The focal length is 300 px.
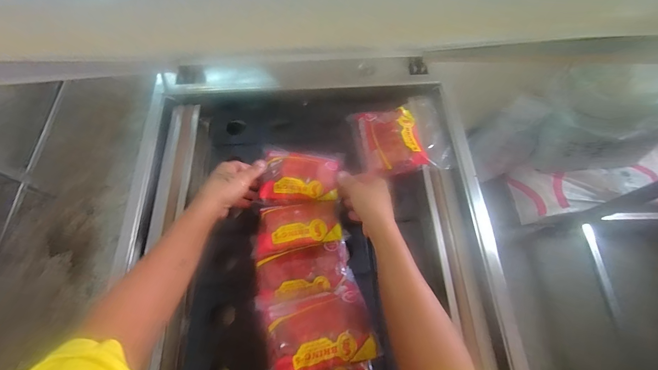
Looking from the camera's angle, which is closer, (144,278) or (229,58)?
(144,278)

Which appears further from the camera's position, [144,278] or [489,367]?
[489,367]

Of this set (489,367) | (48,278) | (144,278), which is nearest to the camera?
(144,278)

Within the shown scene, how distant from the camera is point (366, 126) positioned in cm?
53.9

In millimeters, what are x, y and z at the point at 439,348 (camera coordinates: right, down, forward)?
(111, 165, 304)

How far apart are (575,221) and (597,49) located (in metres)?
0.633

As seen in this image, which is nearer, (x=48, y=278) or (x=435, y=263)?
(x=435, y=263)

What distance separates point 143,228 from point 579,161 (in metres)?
1.377

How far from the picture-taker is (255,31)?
55.7cm

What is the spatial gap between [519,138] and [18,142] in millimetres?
2393

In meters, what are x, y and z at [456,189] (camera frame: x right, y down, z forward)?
(0.211, 0.007, 0.499)

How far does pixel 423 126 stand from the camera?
551 millimetres

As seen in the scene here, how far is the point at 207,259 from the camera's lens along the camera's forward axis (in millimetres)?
485

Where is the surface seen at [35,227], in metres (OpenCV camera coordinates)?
(-1.266, 0.183, 1.301)

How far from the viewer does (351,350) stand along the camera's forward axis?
362 millimetres

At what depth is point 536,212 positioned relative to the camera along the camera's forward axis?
4.020 ft

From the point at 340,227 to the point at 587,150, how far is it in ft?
3.542

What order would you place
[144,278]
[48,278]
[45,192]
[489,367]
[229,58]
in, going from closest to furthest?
[144,278], [489,367], [229,58], [48,278], [45,192]

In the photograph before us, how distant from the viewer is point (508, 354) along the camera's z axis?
15.58 inches

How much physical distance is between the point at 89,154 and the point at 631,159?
226.3 cm

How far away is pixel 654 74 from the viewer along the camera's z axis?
29.32 inches

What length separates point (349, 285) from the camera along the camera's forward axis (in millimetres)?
430

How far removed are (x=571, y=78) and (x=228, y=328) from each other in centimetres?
114.4
